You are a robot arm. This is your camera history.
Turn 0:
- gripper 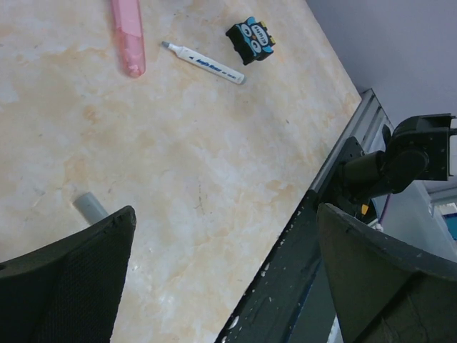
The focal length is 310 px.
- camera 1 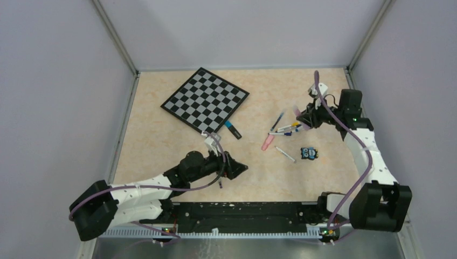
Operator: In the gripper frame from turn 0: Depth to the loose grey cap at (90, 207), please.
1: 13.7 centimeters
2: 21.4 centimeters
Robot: 2: 21.4 centimeters
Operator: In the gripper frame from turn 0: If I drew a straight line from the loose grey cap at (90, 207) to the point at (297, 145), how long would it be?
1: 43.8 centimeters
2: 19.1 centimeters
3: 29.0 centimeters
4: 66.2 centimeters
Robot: 3: 29.0 centimeters
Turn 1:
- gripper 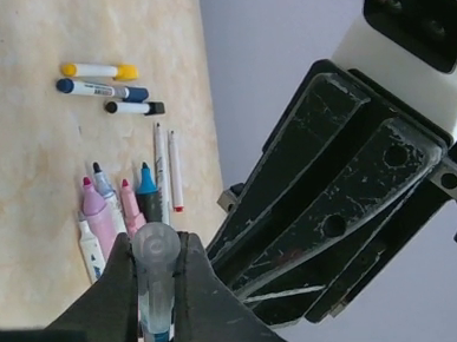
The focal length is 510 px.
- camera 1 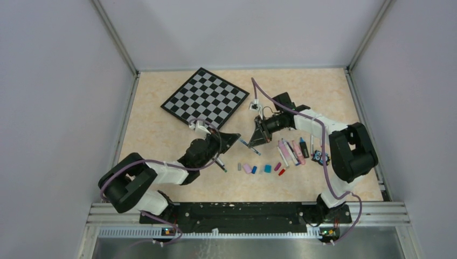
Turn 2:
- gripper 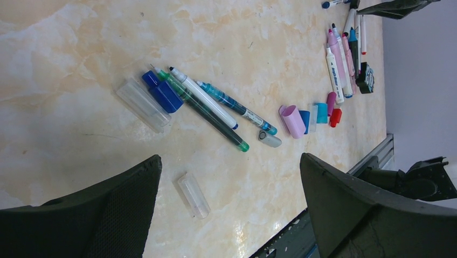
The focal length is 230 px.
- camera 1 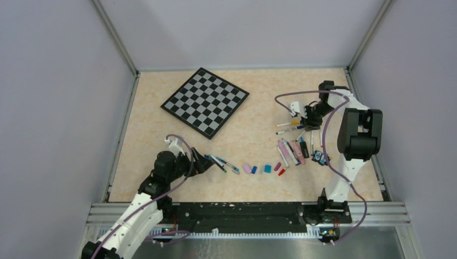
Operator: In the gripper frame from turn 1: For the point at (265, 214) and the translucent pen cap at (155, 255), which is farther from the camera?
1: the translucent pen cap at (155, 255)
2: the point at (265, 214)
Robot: 2: the point at (265, 214)
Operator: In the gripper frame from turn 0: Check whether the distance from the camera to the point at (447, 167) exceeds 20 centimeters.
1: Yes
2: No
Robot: 1: Yes
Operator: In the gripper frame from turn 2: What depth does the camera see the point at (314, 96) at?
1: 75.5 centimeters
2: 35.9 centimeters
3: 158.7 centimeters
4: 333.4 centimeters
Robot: 2: 35.9 centimeters
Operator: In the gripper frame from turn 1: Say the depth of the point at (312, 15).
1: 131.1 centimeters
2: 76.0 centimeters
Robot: 2: 76.0 centimeters
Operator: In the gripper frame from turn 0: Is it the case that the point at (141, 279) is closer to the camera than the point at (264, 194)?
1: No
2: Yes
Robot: 2: Yes
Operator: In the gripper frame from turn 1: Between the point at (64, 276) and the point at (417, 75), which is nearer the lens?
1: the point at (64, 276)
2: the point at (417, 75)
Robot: 2: the point at (417, 75)
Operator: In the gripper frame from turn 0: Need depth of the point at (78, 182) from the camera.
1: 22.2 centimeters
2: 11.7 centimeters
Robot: 1: 22.2 centimeters
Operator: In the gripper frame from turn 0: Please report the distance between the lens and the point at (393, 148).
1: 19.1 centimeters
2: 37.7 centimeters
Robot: 2: 37.7 centimeters
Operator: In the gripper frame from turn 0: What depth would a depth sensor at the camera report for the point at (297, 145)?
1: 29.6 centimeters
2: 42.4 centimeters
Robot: 2: 42.4 centimeters
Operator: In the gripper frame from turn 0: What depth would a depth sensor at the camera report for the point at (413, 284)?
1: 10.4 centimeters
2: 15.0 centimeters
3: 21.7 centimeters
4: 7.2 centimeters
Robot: 4: 7.2 centimeters
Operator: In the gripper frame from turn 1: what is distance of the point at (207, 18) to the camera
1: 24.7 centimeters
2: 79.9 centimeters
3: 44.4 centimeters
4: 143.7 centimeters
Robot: 2: 79.9 centimeters
